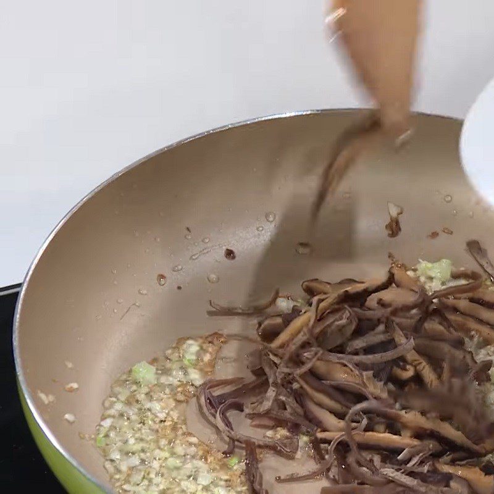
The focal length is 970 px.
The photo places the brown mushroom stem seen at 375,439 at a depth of 0.41 m.
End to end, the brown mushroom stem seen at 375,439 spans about 0.04 m.
